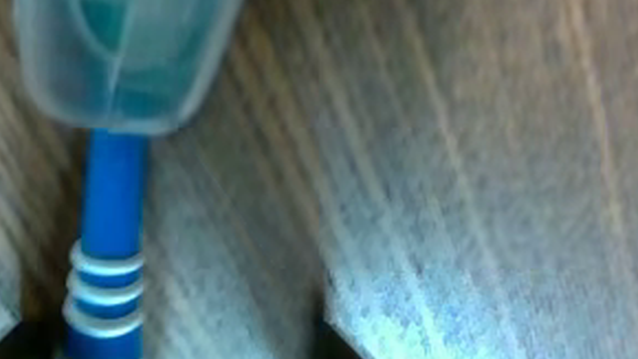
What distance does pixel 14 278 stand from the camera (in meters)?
0.088

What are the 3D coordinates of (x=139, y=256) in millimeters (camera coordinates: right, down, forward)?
(-22, 9, 86)

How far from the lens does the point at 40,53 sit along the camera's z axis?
7.0 centimetres

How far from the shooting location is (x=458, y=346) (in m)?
0.106

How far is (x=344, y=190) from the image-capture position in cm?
9.0

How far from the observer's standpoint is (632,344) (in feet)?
0.361

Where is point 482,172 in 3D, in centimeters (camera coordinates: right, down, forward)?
(1.9, -0.1, 9.2)

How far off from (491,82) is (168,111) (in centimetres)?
3.7

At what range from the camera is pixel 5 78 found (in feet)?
0.245

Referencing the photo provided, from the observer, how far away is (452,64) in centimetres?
8.3

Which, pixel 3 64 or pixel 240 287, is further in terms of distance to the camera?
pixel 240 287

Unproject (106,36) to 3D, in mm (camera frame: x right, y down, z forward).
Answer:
(-22, -15, 70)

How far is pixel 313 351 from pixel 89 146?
0.037 metres

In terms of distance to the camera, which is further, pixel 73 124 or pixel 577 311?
pixel 577 311

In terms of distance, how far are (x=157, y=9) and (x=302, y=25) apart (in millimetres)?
16

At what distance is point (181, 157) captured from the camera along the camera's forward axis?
83 mm

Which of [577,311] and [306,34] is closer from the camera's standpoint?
[306,34]

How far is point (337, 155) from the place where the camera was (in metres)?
0.087

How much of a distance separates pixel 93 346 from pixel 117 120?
0.029 metres

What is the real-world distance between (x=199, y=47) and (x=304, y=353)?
48mm

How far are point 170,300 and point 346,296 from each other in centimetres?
2.3
